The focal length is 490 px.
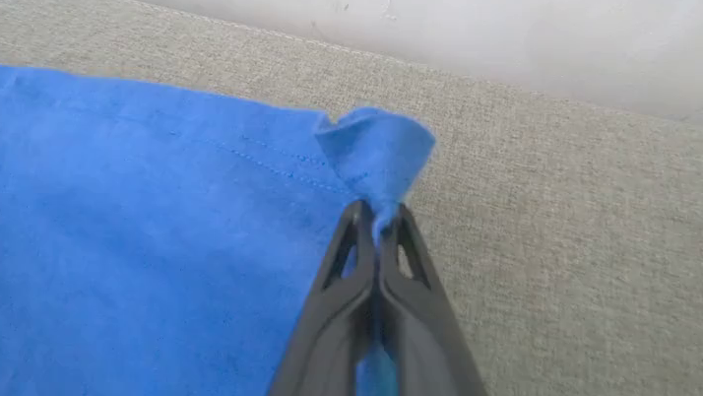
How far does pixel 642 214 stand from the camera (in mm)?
217

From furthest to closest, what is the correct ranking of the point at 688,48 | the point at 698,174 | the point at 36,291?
the point at 688,48 → the point at 698,174 → the point at 36,291

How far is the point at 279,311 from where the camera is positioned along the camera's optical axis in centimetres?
18.2

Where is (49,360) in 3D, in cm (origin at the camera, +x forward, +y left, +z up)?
(17.7, 10.4, -5.6)

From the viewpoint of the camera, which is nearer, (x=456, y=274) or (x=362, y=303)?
(x=362, y=303)

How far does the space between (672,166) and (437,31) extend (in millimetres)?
169

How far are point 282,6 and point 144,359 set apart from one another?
0.863 feet

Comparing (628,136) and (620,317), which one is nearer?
(620,317)

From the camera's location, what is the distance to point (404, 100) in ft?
0.81

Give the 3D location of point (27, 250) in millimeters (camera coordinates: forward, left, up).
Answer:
(198, 127, -20)

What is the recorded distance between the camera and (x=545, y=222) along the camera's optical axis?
0.21m

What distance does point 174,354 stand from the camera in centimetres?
17.6

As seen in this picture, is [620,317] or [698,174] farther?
[698,174]

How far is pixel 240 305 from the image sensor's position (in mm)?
184

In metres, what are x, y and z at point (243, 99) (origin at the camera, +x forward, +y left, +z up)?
(0.251, 0.056, 0.051)

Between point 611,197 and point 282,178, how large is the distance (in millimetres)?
152

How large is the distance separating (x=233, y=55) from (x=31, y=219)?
12.3cm

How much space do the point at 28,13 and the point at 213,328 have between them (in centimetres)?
22.2

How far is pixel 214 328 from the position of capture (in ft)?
0.59

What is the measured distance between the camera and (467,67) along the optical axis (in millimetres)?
346

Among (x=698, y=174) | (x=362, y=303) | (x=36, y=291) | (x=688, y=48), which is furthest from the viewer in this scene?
(x=688, y=48)

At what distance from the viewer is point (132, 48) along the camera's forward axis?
0.26 m

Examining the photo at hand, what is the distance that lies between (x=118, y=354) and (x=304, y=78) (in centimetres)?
15.0
